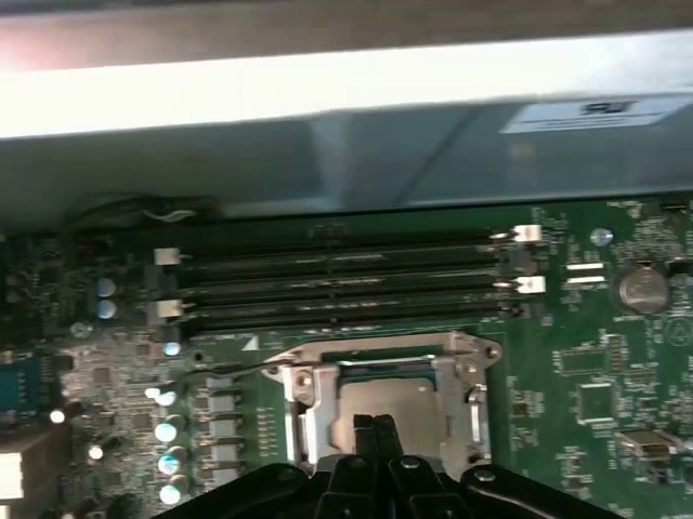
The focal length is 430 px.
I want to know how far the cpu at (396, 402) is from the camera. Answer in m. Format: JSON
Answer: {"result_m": 0.176}
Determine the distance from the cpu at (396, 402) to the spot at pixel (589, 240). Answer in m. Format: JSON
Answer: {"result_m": 0.110}
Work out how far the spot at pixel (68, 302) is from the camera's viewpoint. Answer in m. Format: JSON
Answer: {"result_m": 0.183}
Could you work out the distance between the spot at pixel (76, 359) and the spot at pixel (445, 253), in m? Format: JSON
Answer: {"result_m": 0.165}
